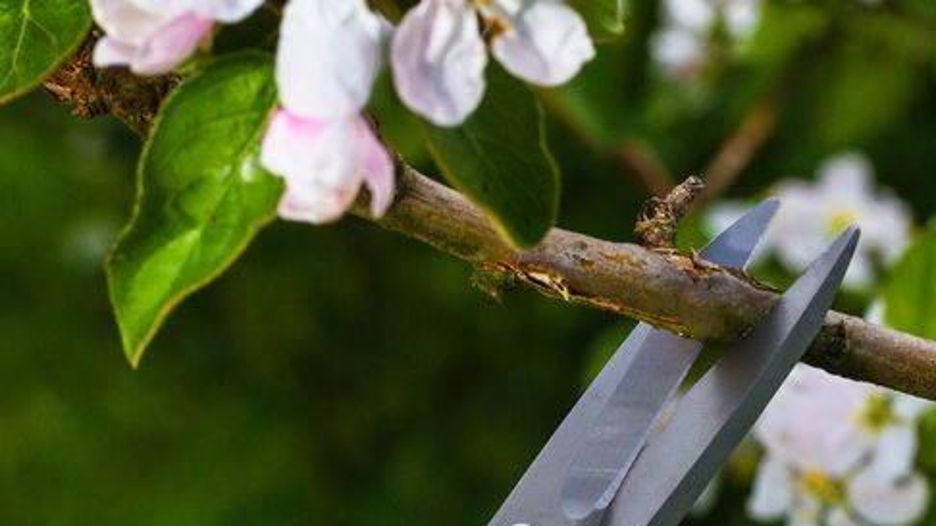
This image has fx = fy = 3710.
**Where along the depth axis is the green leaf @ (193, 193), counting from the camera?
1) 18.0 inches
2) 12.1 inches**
1

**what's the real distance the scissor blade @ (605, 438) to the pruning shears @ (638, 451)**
0.3 inches

